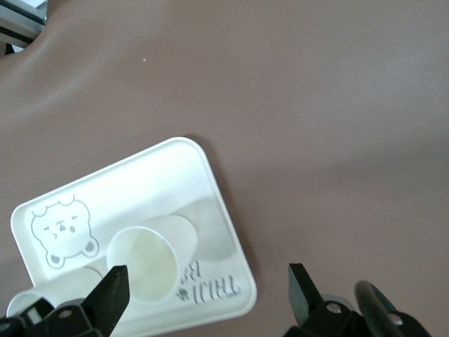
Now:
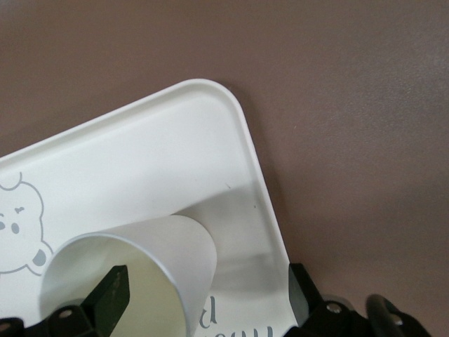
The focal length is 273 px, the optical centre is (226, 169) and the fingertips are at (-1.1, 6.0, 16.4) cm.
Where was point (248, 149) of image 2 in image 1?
[210, 177]
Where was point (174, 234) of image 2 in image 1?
[170, 225]
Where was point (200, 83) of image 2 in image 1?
[179, 139]
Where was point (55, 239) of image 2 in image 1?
[99, 234]
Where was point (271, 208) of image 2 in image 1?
[225, 210]
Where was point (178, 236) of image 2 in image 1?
[172, 225]
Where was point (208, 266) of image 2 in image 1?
[191, 243]
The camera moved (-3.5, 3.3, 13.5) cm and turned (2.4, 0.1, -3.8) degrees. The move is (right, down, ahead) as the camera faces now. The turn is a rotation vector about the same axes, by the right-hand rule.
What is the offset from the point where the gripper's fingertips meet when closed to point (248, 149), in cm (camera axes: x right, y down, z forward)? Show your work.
Match in image 1: (210, 177)
Lens distortion: small
Corrected for the turn = (210, 177) rotated by (-2.4, -0.1, 3.8) degrees = (209, 187)
Disparity in x = 209 - 248 = -39 px
Pixels from centre = 209 - 226 = -17 px
Depth = (focal length * move right - pixels from centre * move ahead) / disparity = (273 * (-3.5) - (-17) * 13.5) / (-39) = (-955.5 - (-229.5)) / (-39) = -726 / (-39) = 18.6 cm
Right of the camera = (x - centre x) * depth / focal length = (248 - 226) * 18.6 / 273 = 1.5 cm
Down from the camera = (y - centre y) * depth / focal length = (149 - 169) * 18.6 / 273 = -1.4 cm
From the fingertips = (right, down, depth) - fingertips = (1.5, -1.4, 18.6) - (-1.1, 6.0, 16.4) = (2.6, -7.4, 2.2) cm
Would the fingertips close on that exact spot? no
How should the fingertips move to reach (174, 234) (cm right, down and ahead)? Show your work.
Match in image 1: (170, 225)
Lens distortion: small
Corrected for the turn = (170, 225) rotated by (-2.4, -0.1, 3.8) degrees = (165, 233)
Disparity in x = 165 - 174 = -9 px, too small to triangulate
Depth ≈ 15.3 cm
Right of the camera = (x - centre x) * depth / focal length = (174 - 226) * 15.3 / 273 = -2.9 cm
Down from the camera = (y - centre y) * depth / focal length = (234 - 169) * 15.3 / 273 = 3.6 cm
From the fingertips = (right, down, depth) - fingertips = (-2.9, 3.6, 15.3) - (-1.1, 6.0, 16.4) = (-1.8, -2.4, -1.1) cm
Would the fingertips close on that exact spot? no
